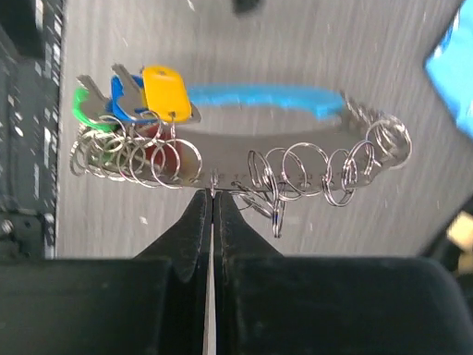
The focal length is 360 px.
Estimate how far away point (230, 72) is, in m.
0.36
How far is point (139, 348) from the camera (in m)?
0.03
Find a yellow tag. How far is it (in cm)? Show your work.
Location: (166, 98)
Edges: (145, 96), (186, 91)
Size in the image = sqrt((186 - 145)**2 + (96 - 91)**2) = 41 px
Actual size ~ 2.2 cm
Distance = focal length * actual size / size in the image = 360 * 2.2 / 41 = 19.3 cm
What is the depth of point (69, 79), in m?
0.36
